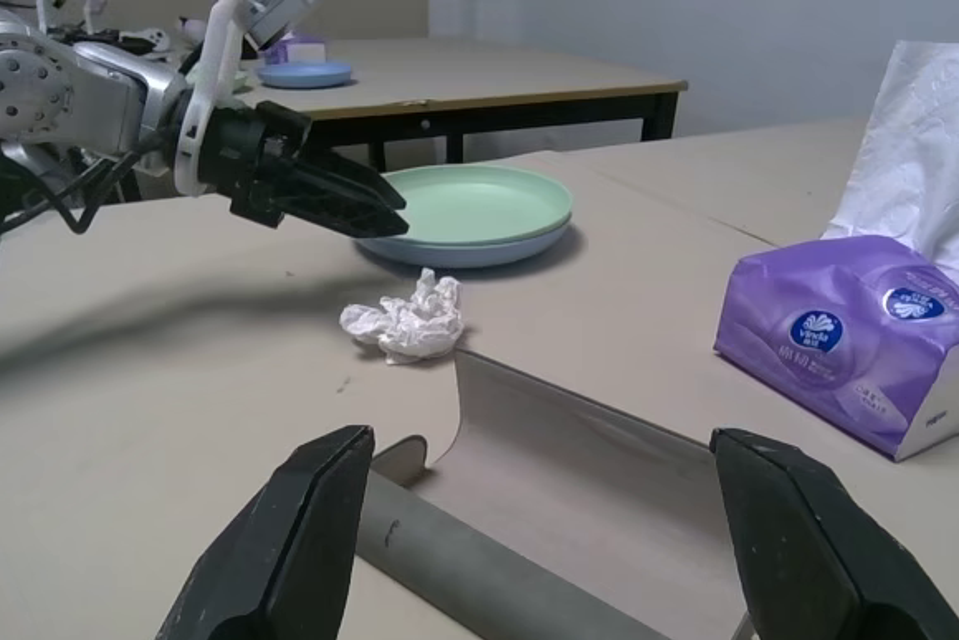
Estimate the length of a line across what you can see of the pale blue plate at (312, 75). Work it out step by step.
True size ≈ 18.0 cm
Edge pixels: (258, 75), (351, 75)
Size in the image = 351 − 258 = 93 px
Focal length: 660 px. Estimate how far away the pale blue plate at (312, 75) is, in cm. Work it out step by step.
Distance = focal length × true size ÷ size in the image = 660 × 18.0 ÷ 93 = 127.7 cm
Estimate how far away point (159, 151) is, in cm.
37.2
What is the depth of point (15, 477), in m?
0.29
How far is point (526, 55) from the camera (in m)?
1.75
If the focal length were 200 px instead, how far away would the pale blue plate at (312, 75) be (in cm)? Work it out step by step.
Distance = focal length × true size ÷ size in the image = 200 × 18.0 ÷ 93 = 38.7 cm
